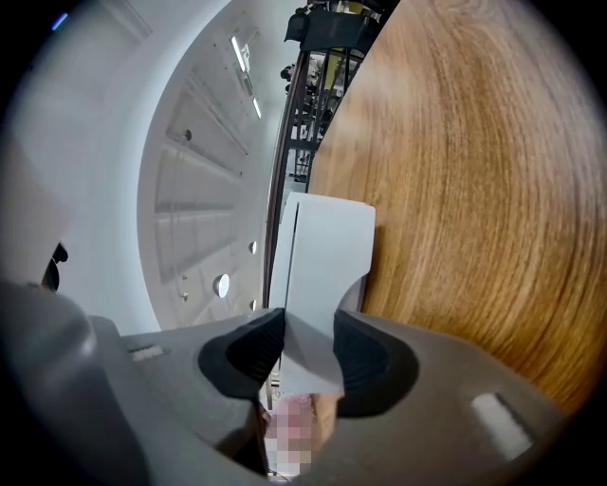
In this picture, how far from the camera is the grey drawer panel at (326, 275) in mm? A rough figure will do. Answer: 110
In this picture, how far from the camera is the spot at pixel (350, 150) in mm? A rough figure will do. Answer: 218
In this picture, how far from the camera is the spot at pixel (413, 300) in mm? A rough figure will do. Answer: 75
